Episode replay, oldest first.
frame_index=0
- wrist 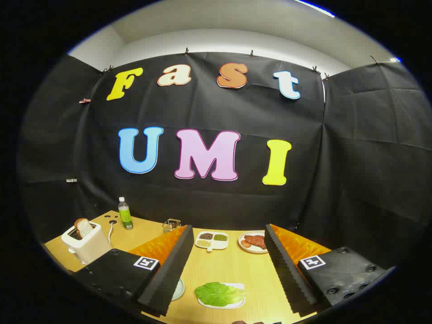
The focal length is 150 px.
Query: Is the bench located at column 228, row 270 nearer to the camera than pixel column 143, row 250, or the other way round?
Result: Pixel column 143, row 250
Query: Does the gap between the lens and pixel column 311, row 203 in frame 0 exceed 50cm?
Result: Yes
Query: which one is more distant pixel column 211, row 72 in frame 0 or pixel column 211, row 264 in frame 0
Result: Pixel column 211, row 72 in frame 0
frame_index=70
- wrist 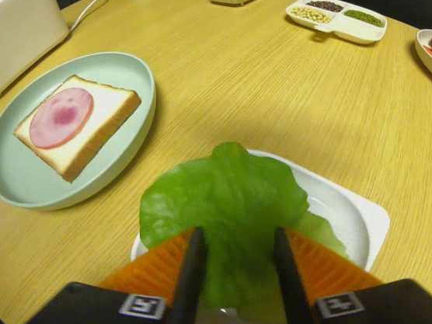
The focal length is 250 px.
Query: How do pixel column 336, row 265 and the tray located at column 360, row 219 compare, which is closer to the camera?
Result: Pixel column 336, row 265
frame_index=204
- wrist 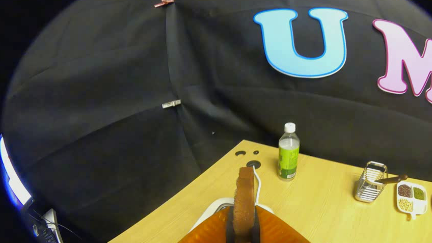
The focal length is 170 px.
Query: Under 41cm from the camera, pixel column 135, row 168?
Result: No
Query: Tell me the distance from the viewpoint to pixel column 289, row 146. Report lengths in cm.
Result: 42.7cm
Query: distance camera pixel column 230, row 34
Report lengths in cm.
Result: 60.5cm
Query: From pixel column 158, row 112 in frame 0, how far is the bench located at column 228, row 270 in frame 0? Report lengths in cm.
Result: 99.1cm
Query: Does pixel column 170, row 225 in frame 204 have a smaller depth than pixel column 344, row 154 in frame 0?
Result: Yes
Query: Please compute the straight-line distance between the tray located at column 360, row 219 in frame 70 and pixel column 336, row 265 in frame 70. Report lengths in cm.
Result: 6.0cm
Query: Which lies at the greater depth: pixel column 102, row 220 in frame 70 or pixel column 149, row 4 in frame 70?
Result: Pixel column 149, row 4 in frame 70
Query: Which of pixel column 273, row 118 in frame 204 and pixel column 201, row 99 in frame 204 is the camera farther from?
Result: Pixel column 201, row 99 in frame 204
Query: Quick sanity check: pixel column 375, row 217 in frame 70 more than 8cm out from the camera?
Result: Yes
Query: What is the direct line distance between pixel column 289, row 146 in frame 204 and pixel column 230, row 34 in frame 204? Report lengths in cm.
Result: 55.3cm
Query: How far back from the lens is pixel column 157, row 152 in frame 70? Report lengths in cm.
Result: 21.0cm
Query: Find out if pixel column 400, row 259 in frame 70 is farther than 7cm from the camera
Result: Yes
